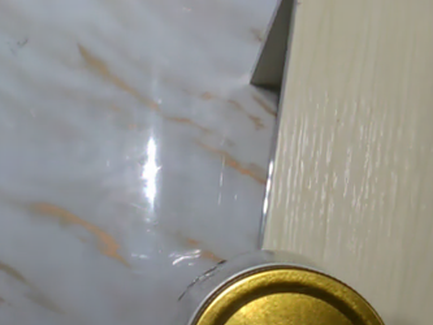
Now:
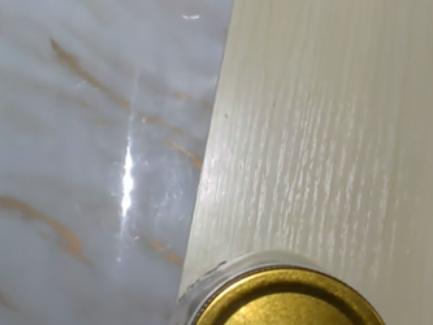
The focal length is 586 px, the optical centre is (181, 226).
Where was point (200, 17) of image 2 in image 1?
[224, 16]
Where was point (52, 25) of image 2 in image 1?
[79, 30]
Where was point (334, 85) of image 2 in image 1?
[395, 99]
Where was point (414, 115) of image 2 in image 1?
out of view
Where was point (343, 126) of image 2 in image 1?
[405, 139]
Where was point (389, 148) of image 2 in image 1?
out of view
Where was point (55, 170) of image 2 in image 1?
[89, 175]
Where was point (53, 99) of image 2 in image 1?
[84, 104]
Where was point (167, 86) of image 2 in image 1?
[194, 87]
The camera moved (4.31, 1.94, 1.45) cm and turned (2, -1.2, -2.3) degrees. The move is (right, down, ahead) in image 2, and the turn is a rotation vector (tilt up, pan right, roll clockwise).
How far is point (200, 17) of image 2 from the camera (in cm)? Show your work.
Same point in image 1: (224, 16)
Lens distortion: small
Without the rotation = (224, 16) rotated by (-2, 1.2, 2.3) degrees = (244, 41)
Parallax in x = 244 - 200 = 44 px
Pixels from centre = 244 - 181 = 63 px
Depth = (focal length * move right - pixels from centre * move ahead) / parallax = (586 * 4.31 - 63 * 1.45) / 44 = (2525.66 - 91.35) / 44 = 2434.31 / 44 = 55.3 cm
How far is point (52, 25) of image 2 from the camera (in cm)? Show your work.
Same point in image 1: (79, 30)
Lens distortion: small
Without the rotation = (79, 30) rotated by (-2, 1.2, 2.3) degrees = (100, 49)
Parallax in x = 100 - 52 = 48 px
Pixels from centre = 100 - 181 = -81 px
Depth = (focal length * move right - pixels from centre * move ahead) / parallax = (586 * 4.31 - (-81) * 1.45) / 48 = (2525.66 - (-117.45)) / 48 = 2643.11 / 48 = 55.1 cm
